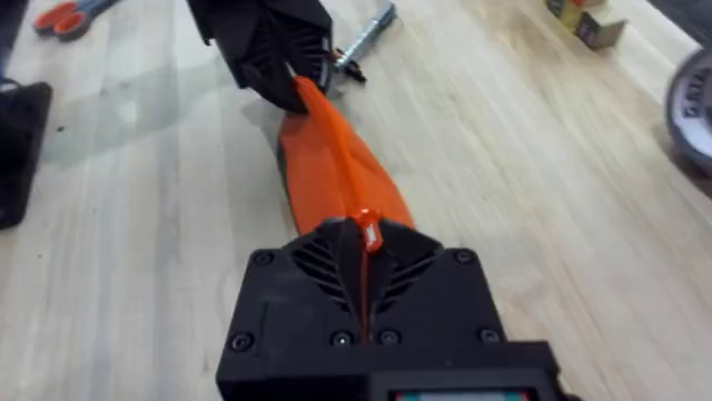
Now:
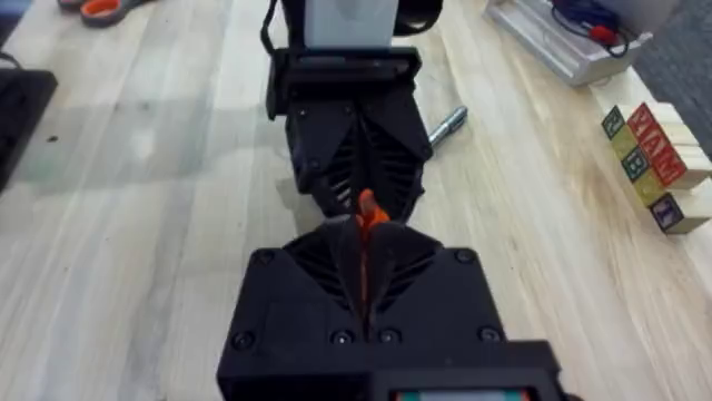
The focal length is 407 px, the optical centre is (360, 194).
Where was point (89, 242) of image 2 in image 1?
[107, 189]
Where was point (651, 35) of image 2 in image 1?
out of view
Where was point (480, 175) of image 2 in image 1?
[414, 53]
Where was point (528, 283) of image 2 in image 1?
[468, 122]
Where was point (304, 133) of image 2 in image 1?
[220, 33]
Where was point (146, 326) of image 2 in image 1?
[163, 232]
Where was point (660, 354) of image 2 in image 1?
[594, 143]
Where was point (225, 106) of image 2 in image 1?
[187, 66]
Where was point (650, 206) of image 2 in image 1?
[576, 32]
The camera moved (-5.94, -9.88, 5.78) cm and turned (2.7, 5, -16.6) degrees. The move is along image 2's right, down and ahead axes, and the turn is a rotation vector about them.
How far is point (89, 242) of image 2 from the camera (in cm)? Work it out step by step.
In image 1: (107, 189)
Lens distortion: small
Without the rotation = (107, 189) rotated by (-2.7, -5, 16.6) degrees = (67, 127)
Parallax in y = 127 − 242 = -115 px
Pixels from centre = 127 − 194 = -67 px
Depth = (focal length × move down − pixels from centre × move ahead) ÷ parallax = (407 × (-9.88) − (-67) × 5.78) ÷ (-115) = (-4021.16 − (-387.26)) ÷ (-115) = -3633.9 ÷ (-115) = 31.6 cm
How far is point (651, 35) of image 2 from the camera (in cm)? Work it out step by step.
In image 1: out of view, so can't triangulate
Estimated depth ≈ 51.1 cm
